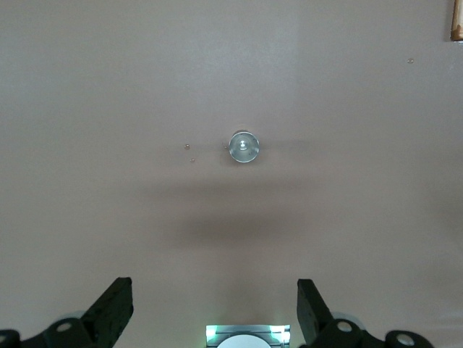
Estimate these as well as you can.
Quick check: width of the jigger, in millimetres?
49 mm

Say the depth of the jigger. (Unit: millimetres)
447 mm

